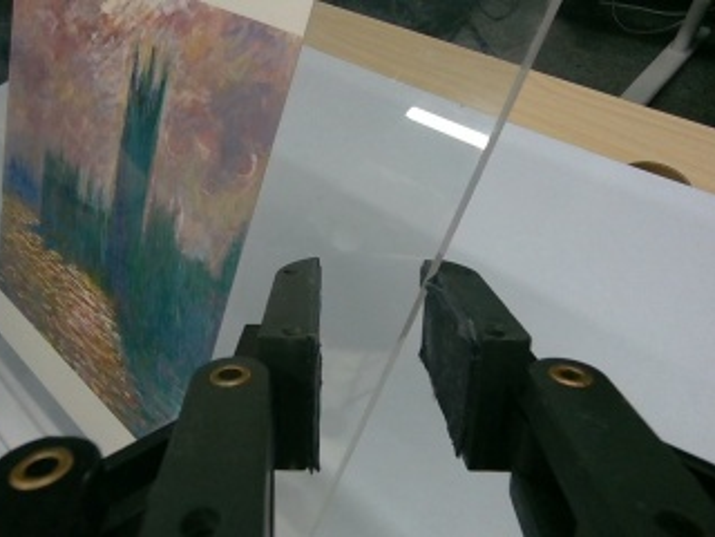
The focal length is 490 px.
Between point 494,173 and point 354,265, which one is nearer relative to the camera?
point 354,265

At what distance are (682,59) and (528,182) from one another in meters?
1.381

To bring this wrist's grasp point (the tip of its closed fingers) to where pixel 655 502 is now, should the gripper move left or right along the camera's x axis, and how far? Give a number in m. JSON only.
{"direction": "right", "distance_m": 0.027}

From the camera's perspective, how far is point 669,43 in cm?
147.5

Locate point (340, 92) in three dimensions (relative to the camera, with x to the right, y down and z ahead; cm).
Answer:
(-0.4, -3.6, 10.1)

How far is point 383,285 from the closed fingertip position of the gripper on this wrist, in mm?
12

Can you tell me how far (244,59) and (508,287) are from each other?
0.723 ft

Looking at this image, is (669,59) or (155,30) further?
(669,59)

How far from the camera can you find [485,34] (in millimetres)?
85

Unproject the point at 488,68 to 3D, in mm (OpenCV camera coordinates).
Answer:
(23, -35, 85)

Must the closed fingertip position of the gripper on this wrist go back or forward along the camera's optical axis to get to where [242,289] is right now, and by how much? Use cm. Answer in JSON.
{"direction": "forward", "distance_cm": 2.3}

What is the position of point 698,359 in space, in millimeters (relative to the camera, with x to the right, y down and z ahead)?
(176, 47, 260)

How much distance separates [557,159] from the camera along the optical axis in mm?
350

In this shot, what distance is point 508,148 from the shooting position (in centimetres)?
36.2

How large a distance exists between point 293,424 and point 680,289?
28.3 cm

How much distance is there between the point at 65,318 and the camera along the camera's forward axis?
19.6 centimetres

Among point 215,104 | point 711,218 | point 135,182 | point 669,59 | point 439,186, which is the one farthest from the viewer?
point 669,59

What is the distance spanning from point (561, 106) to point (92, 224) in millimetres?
382

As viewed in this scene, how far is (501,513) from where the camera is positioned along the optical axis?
224 millimetres

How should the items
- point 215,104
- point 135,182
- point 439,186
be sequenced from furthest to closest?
point 135,182 > point 215,104 > point 439,186

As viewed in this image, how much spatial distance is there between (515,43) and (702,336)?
25.4 centimetres

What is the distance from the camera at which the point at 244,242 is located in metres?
0.132

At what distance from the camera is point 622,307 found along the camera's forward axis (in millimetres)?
281

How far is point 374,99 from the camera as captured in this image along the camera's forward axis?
0.097 meters

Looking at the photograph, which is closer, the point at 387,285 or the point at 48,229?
the point at 387,285

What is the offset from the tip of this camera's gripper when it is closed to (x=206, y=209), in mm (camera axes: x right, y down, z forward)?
(-49, -24, 33)

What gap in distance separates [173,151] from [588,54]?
65.43 inches
